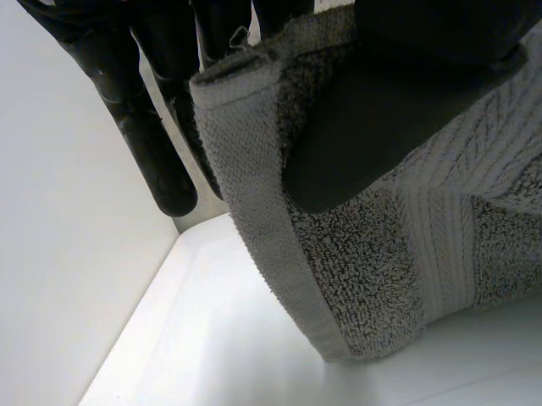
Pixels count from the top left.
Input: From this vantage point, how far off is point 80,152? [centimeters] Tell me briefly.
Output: The depth of point 80,152 is 47.1 centimetres.
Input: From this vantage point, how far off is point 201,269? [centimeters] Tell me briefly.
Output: The depth of point 201,269 is 48.1 centimetres.
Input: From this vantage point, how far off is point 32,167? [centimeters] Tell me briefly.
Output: The depth of point 32,167 is 37.5 centimetres.
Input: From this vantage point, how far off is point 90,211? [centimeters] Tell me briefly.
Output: The depth of point 90,211 is 44.3 centimetres.
